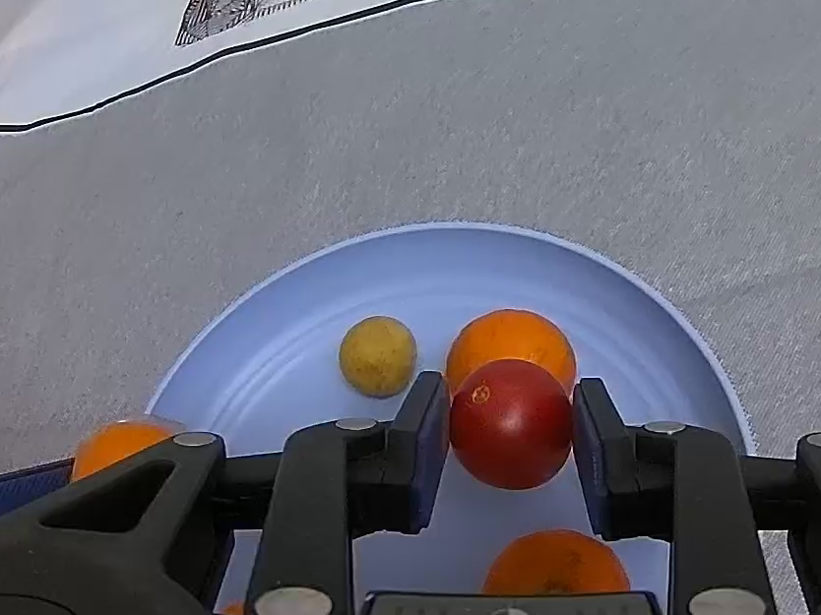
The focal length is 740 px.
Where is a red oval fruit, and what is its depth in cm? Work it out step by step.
Pixel: (510, 424)
Opposite edges: (510, 359), (510, 489)
Size in the image = 489 − 359 = 130 px
Actual size ≈ 2.5 cm
Depth = focal length × actual size ÷ size in the image = 740 × 2.5 ÷ 130 = 14.2 cm
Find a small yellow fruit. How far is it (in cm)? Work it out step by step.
Pixel: (379, 349)
Opposite edges: (377, 316), (377, 397)
Size in the image = 397 − 316 = 81 px
Actual size ≈ 2.7 cm
Depth = focal length × actual size ÷ size in the image = 740 × 2.7 ÷ 81 = 24.7 cm
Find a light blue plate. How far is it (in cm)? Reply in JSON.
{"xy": [259, 376], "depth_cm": 25.0}
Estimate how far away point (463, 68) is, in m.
0.341
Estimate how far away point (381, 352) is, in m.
0.236
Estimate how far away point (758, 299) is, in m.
0.242
